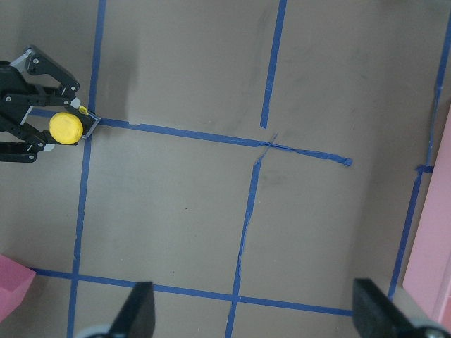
Along the approach direction, how far is the pink cube at pixel 16,277 past the fingertips? No need to be exact.
Answer: about 28 cm
What's the horizontal offset of the pink cube at pixel 16,277 from the tool tip in this view? No need to be exact.
Answer: left by 31 cm
